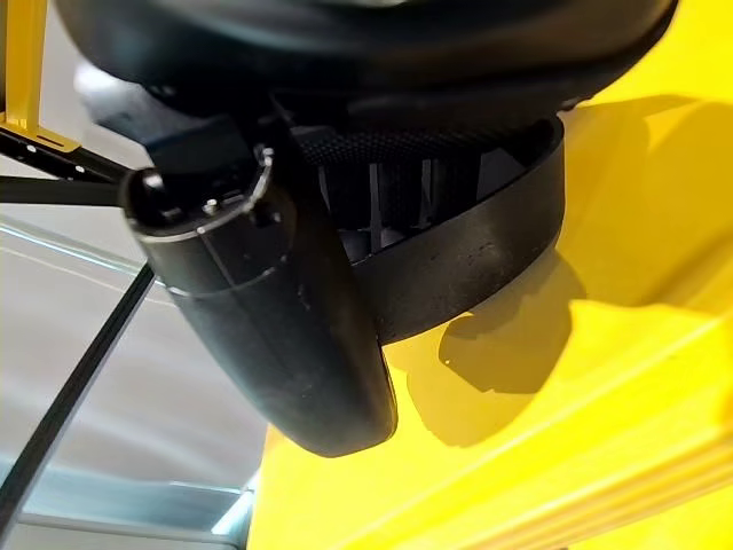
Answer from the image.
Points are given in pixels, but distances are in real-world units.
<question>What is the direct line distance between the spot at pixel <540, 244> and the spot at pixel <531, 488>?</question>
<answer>7.7 cm.</answer>
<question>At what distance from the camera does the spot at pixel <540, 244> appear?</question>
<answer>9.8 cm.</answer>
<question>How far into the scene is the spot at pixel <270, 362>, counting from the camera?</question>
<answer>6.7 cm.</answer>
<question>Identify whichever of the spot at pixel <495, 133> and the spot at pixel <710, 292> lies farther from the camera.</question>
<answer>The spot at pixel <710, 292>.</answer>
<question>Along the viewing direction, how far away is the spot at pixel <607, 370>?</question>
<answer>10.6 cm.</answer>
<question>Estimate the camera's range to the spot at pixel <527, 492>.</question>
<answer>11.1 cm.</answer>
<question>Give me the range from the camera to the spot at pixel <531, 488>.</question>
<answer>11.0 cm.</answer>
